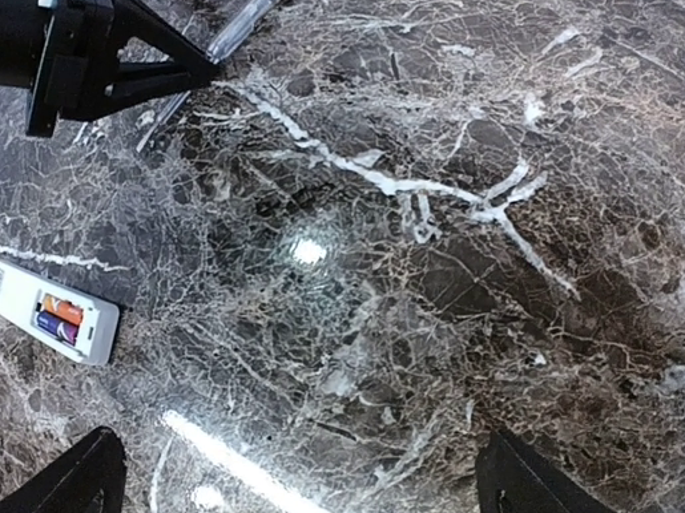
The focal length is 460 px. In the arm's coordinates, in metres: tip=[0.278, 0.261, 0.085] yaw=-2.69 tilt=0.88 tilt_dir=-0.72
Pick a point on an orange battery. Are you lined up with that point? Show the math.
Orange battery: pixel (64, 310)
Spot straight below the gripper: (390, 428)
Gap right in the picture ≈ -0.176 m
Gap up in the picture ≈ 0.053 m
Picture right, in the arm's axes = (cos(yaw), sin(yaw)) = (cos(-2.69), sin(-2.69)) = (-0.900, -0.436)
Picture up, in the arm's axes = (-sin(yaw), cos(yaw)) = (0.436, -0.900)
Move = gap right * picture right + gap up * picture up = -0.176 * (-0.900, -0.436) + 0.053 * (0.436, -0.900) = (0.182, 0.029) m
New position = tip + move = (0.278, 0.261) + (0.182, 0.029) = (0.460, 0.290) m
Length of the move = sqrt(0.182^2 + 0.029^2) = 0.184 m
Lined up (within 0.02 m)? 0.184 >= 0.02, so no
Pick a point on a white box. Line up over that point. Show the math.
White box: pixel (13, 293)
Spot straight below the gripper: (390, 428)
Gap right in the picture ≈ -0.237 m
Gap up in the picture ≈ 0.065 m
Picture right, in the arm's axes = (cos(yaw), sin(yaw)) = (cos(-2.69), sin(-2.69)) = (-0.900, -0.436)
Picture up, in the arm's axes = (-sin(yaw), cos(yaw)) = (0.436, -0.900)
Move = gap right * picture right + gap up * picture up = -0.237 * (-0.900, -0.436) + 0.065 * (0.436, -0.900) = (0.242, 0.045) m
New position = tip + move = (0.278, 0.261) + (0.242, 0.045) = (0.520, 0.306) m
Length of the move = sqrt(0.242^2 + 0.045^2) = 0.246 m
Lined up already (within 0.02 m)? 0.246 >= 0.02, so no
